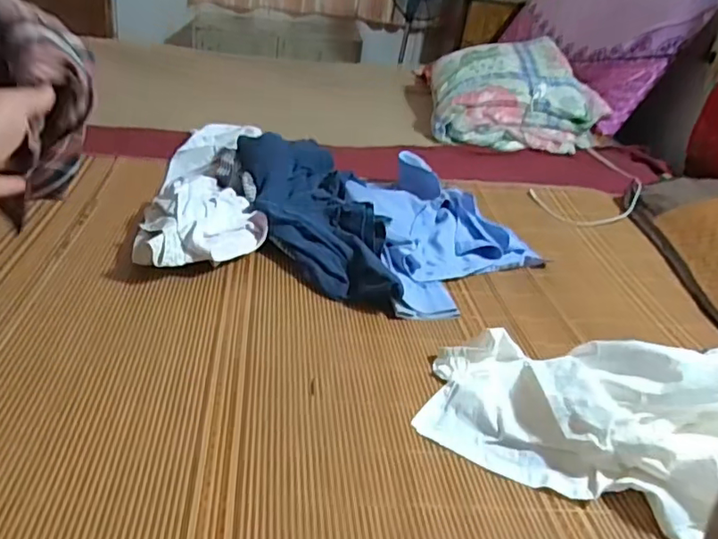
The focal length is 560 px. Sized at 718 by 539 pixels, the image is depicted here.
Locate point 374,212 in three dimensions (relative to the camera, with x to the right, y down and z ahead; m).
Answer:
(0.025, -0.096, 0.955)

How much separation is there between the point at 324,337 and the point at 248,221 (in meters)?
0.265

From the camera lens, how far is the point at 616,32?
1.713 meters

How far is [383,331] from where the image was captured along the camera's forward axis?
809 mm

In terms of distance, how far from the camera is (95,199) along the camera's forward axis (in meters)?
0.973

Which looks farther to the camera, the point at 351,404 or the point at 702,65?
the point at 702,65

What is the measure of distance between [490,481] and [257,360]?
307 mm

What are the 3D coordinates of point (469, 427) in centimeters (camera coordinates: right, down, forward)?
(12.8, 18.4, 66.3)

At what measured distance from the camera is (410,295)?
88.6cm

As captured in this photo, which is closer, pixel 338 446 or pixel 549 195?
pixel 338 446

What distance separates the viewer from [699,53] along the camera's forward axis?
157.3cm

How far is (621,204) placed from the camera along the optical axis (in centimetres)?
128.6

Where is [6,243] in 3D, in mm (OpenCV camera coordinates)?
(-539, -40, 817)

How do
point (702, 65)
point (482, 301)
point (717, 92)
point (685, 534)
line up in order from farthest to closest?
point (702, 65)
point (717, 92)
point (482, 301)
point (685, 534)

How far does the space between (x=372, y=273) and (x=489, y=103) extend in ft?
2.688

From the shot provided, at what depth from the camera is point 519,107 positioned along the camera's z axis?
147.2 cm

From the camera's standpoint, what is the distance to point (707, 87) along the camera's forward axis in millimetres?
1540

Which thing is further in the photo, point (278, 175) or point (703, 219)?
point (703, 219)

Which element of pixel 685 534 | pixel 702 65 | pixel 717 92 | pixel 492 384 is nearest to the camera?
pixel 685 534

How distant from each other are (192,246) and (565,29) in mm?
1707

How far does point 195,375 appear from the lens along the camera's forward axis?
667mm

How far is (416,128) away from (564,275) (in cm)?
73.1

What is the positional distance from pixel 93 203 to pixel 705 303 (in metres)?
1.065
